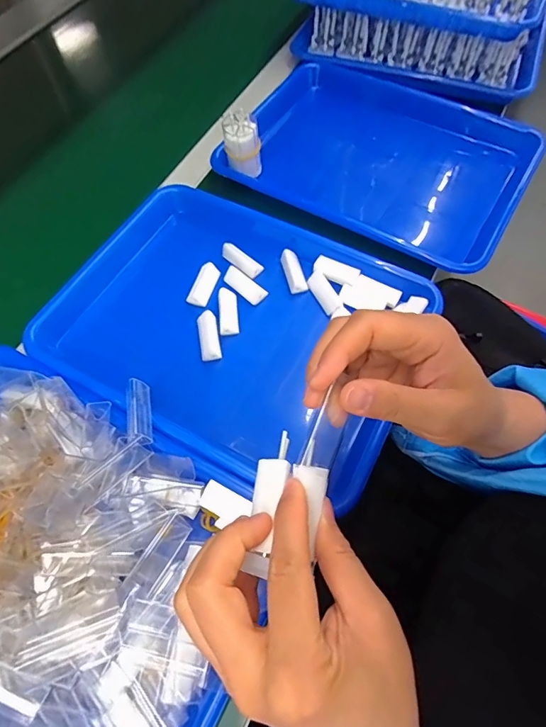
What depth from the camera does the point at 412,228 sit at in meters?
0.478

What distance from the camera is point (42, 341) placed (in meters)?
0.385

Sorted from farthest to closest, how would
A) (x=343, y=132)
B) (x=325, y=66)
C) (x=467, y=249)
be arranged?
(x=343, y=132) > (x=325, y=66) > (x=467, y=249)

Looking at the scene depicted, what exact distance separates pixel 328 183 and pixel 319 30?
0.205m

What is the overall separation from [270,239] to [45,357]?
0.824 ft

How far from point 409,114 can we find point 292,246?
0.279 meters

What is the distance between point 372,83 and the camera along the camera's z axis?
55.0 cm

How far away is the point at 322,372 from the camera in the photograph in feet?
0.684

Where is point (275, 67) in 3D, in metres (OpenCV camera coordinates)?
(0.004, -0.450, 0.635)

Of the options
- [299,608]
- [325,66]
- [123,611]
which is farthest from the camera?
[325,66]

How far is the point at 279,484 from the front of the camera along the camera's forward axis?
0.212 meters

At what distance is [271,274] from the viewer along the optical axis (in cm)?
43.6

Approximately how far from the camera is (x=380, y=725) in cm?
16.3

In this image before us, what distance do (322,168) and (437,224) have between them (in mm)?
282

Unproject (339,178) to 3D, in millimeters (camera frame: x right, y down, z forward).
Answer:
(108, -303, 682)

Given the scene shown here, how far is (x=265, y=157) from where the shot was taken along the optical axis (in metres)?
0.695

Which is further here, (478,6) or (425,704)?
(478,6)

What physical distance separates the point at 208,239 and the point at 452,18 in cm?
41.0

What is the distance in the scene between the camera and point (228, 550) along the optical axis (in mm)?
178

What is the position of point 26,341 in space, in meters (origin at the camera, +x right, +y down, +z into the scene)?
(-0.224, -0.020, 0.380)

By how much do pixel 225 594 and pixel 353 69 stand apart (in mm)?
636

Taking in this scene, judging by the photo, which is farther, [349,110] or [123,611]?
[349,110]

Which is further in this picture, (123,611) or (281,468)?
(123,611)
